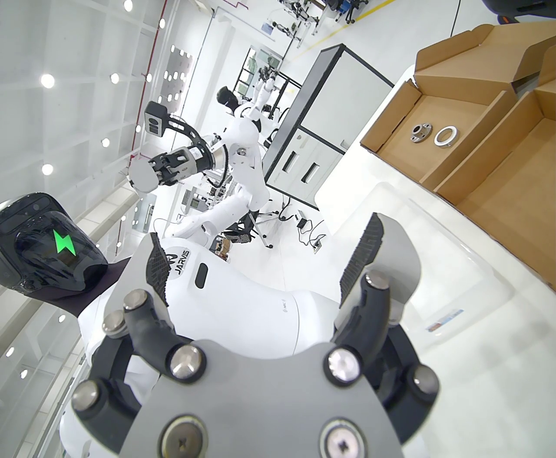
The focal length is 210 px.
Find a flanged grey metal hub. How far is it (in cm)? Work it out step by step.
Position in the image: (421, 131)
Opposite edges: (412, 140), (429, 123)
Size in pixels = sqrt((429 - 412)^2 + (140 - 123)^2) = 24 px
Physical size: about 5.7 cm
Depth = focal length * physical size / size in pixels = 210 * 5.7 / 24 = 49.9 cm
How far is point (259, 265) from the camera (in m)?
3.596
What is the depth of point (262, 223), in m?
3.905
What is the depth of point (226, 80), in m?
4.579
